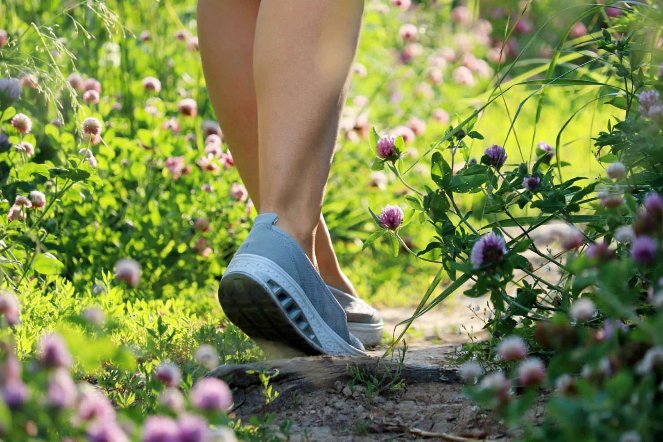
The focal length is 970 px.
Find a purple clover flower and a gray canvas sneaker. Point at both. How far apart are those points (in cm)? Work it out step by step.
Purple clover flower: at (211, 395), depth ≈ 67.1 cm
Gray canvas sneaker: at (282, 295), depth ≈ 98.0 cm
Gap across the image ≈ 5.7 cm
Depth gap = 98.0 - 67.1 = 30.9 cm
Total distance = √(gap across the image² + depth gap²) = √(5.7² + 30.9²) = 31.4 cm
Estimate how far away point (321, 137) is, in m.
1.017
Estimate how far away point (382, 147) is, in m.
1.010
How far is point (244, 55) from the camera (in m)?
1.169
